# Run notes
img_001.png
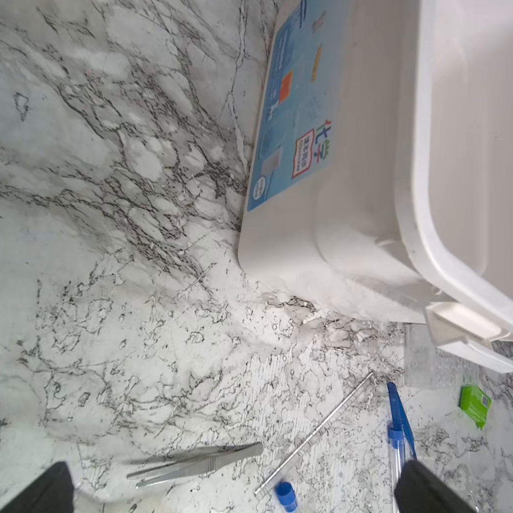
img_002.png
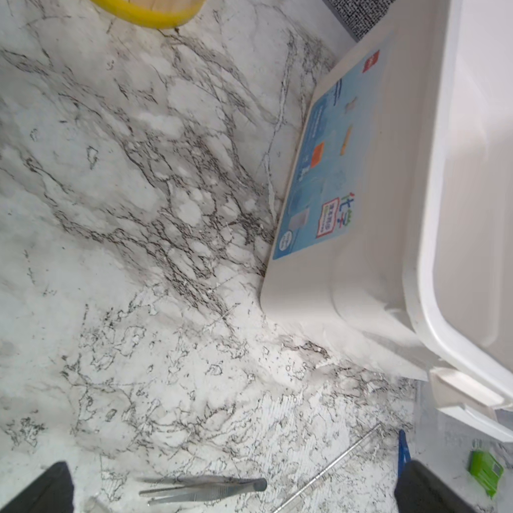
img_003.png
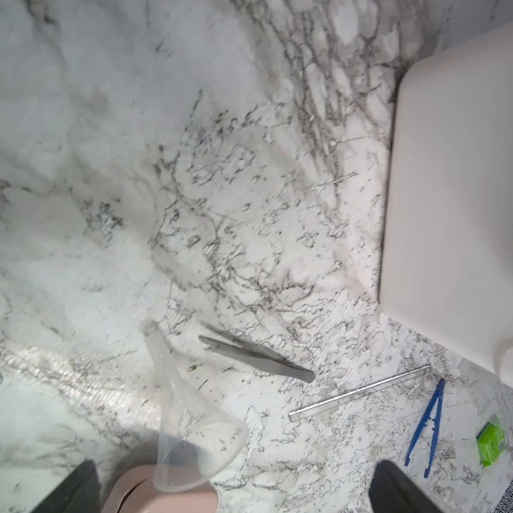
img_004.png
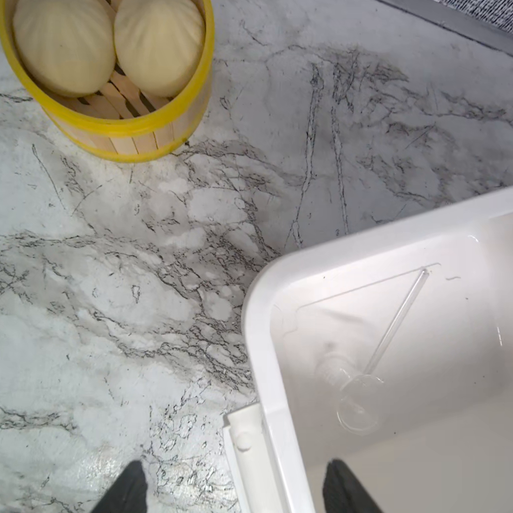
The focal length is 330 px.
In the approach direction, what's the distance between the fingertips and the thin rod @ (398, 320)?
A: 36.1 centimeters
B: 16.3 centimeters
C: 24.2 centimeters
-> C
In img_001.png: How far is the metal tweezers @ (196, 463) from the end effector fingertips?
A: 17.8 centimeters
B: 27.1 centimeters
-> A
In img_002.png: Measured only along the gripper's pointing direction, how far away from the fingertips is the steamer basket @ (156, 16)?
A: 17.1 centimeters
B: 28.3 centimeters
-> B
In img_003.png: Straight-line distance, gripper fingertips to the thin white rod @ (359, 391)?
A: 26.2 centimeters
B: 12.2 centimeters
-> A
